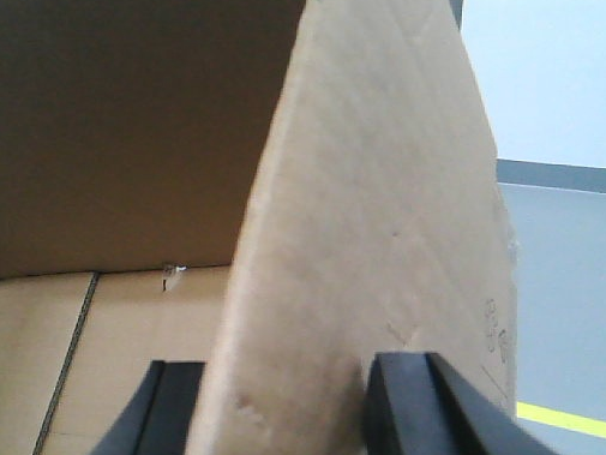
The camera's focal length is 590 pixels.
### The spot at x=435, y=317 to the box at x=371, y=179, how far? No need to be exact. Tell me briefly.
~5 centimetres

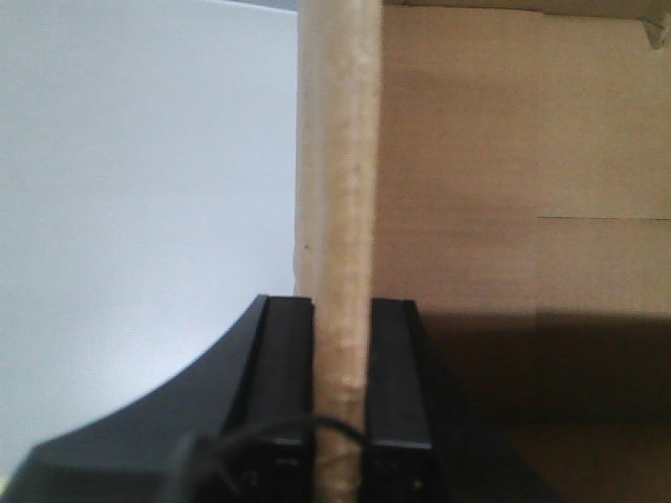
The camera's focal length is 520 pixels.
### The spot at x=202, y=406 to the box at x=482, y=189, how far? No need to be exact. Tell me briefly.
~29 centimetres

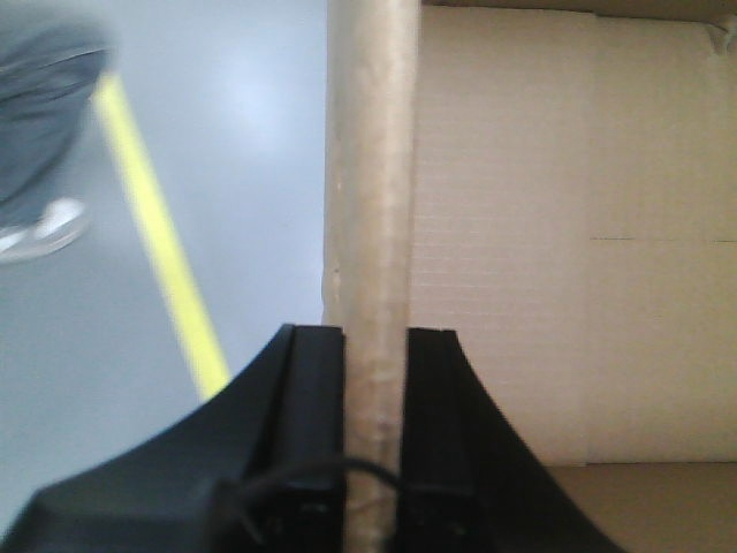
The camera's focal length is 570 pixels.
### The spot at x=724, y=177 to the box at x=517, y=230, how far? No need to be exact. Tell me briefly.
~14 centimetres

